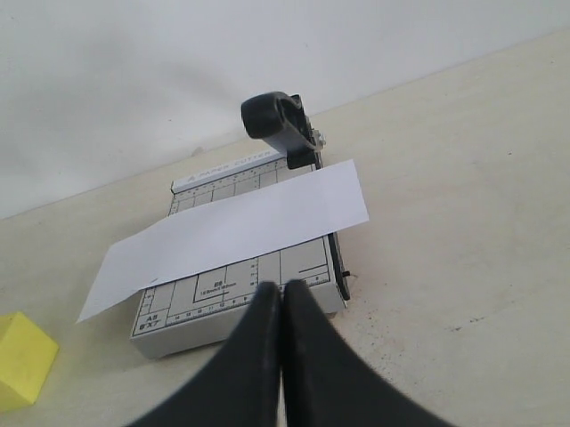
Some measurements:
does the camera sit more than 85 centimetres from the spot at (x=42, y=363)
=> No
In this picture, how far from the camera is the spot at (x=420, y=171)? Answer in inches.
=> Depth: 17.8 inches.
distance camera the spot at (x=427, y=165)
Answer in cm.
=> Roughly 45.7 centimetres.
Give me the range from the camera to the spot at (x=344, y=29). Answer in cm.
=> Approximately 56.2 centimetres.
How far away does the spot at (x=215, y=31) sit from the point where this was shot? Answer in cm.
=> I'd say 55.6 centimetres.
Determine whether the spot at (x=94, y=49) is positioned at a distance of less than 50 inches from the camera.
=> Yes
